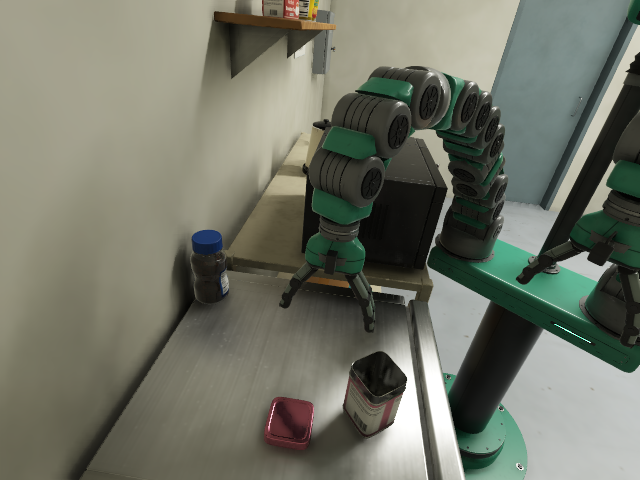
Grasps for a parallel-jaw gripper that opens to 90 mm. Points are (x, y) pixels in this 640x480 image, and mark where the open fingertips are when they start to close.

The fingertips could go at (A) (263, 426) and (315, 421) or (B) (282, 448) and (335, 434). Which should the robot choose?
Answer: A

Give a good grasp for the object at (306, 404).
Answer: [[263, 420], [316, 427]]

